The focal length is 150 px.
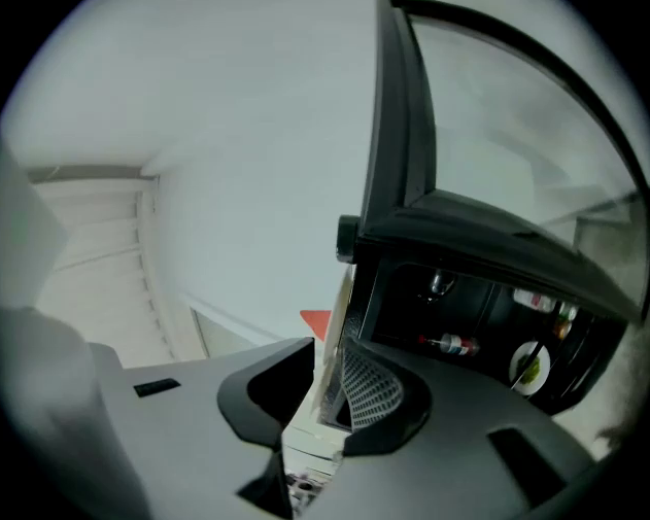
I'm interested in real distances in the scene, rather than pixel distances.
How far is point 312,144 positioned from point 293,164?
0.094 m

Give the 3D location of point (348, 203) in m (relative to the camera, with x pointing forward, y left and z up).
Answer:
(0.469, -0.074, 0.177)

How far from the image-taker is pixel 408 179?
7.1 centimetres

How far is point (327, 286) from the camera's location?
1.846ft

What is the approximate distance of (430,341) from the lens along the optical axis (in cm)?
38.9

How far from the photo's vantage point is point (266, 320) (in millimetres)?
713

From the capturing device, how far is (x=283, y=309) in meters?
0.655

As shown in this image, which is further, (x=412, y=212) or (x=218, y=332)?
(x=218, y=332)

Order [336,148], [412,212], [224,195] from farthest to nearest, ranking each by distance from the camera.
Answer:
[224,195]
[336,148]
[412,212]

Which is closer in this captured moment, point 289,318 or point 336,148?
point 336,148

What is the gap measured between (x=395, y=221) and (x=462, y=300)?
0.501 metres

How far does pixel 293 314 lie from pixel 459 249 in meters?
0.662

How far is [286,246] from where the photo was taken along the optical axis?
1.880ft

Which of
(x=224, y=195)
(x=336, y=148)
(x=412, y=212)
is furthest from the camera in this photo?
(x=224, y=195)

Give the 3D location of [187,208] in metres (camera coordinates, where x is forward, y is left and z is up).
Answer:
(0.724, 0.807, 0.305)

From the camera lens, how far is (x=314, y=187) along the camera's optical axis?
19.20 inches

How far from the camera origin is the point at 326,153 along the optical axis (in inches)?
17.63

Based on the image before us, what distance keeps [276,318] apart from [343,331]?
0.614 metres

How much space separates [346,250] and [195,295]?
1.239 meters

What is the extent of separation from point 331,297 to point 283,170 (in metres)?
0.491

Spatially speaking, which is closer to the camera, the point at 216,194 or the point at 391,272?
the point at 391,272

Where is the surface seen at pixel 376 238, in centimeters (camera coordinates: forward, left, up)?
(7.8, -2.6, 1.1)

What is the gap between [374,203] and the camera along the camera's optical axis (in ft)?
0.244
